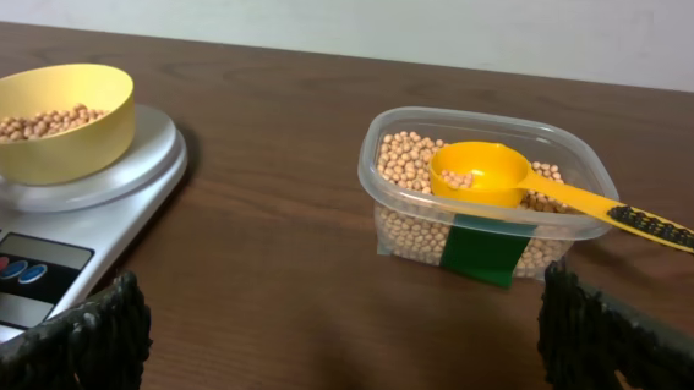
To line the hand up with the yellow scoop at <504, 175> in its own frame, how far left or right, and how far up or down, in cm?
Right by 11.7 centimetres, down by 4.7 centimetres.
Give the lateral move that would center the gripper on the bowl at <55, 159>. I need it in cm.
Left by 19.0 centimetres.
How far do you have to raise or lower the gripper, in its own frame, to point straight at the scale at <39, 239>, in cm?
Down by 8.7 centimetres.
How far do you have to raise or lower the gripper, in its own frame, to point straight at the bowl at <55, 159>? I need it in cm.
Down by 3.1 centimetres.
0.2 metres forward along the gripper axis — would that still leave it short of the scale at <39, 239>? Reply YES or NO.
NO.
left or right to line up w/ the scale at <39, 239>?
Left.
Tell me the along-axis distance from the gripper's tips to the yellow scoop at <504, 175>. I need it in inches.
7.2 inches.
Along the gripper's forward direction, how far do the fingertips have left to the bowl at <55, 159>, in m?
0.171 metres.
